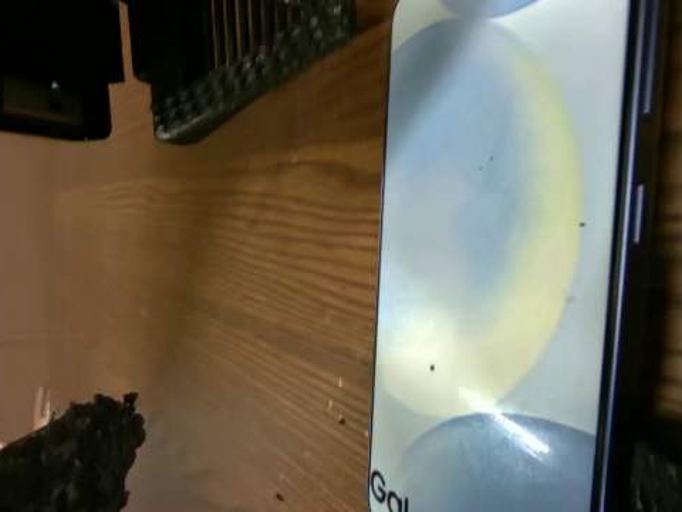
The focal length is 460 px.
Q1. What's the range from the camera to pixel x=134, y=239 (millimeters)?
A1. 359 millimeters

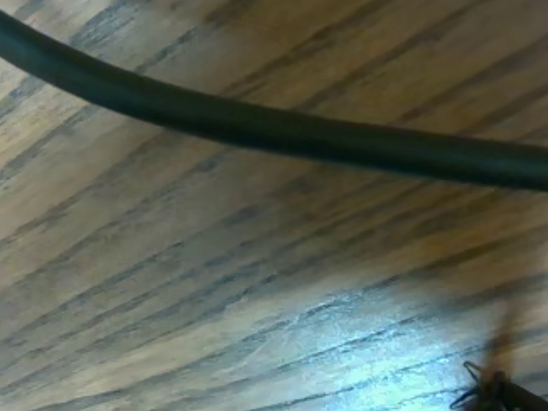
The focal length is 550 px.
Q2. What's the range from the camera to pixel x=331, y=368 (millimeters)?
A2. 102 millimeters

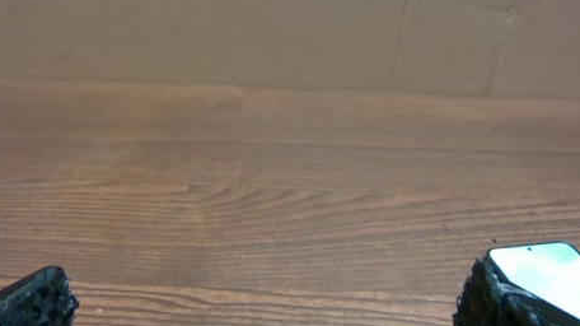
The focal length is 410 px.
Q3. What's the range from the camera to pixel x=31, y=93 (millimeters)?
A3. 561 millimeters

